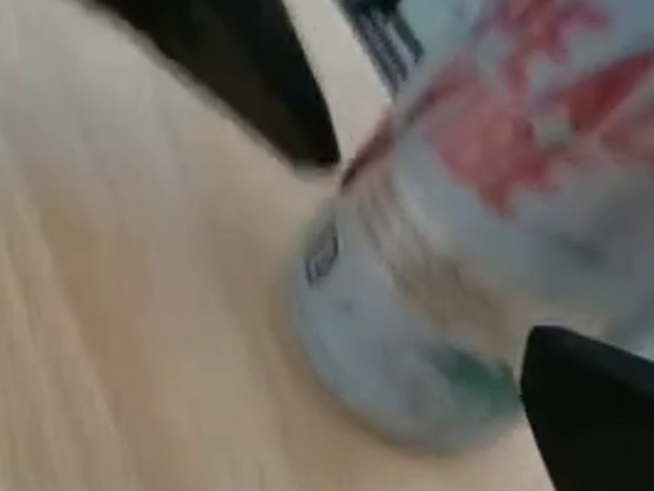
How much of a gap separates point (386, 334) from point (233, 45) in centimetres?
5.8

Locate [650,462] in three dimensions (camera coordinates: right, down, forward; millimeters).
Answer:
(33, 23, 94)

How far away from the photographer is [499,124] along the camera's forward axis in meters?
0.125

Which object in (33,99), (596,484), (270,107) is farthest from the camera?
(33,99)

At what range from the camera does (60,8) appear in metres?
0.195

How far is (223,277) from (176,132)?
42mm

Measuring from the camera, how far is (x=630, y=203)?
0.120 meters

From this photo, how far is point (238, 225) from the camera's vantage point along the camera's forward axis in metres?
0.179

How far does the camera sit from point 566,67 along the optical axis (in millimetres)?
116

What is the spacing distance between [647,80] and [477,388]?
0.063m

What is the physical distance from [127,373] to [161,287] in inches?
0.86

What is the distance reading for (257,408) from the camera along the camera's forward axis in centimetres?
15.2

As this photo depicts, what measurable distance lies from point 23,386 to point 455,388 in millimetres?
76

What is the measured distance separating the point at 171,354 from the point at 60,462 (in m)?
0.031

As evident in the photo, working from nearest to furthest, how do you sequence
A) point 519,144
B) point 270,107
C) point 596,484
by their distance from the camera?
1. point 596,484
2. point 519,144
3. point 270,107

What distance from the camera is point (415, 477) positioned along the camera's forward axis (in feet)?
0.527

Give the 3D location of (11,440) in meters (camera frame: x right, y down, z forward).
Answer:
(-0.051, 0.032, 0.124)

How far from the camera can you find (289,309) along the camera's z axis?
16.9 cm

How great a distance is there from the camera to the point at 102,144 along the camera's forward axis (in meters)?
0.174

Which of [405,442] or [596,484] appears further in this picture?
[405,442]

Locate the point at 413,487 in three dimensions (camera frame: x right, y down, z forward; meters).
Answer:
(0.015, 0.046, 0.159)
